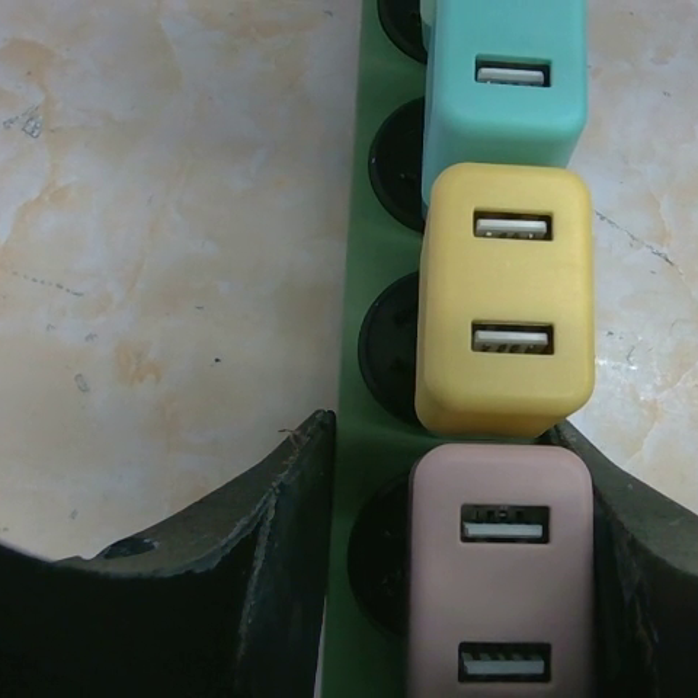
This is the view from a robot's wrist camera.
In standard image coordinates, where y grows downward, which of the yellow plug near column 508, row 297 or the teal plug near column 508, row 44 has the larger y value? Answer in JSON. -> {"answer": "the yellow plug"}
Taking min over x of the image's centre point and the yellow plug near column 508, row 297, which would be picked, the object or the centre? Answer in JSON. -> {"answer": "the centre"}
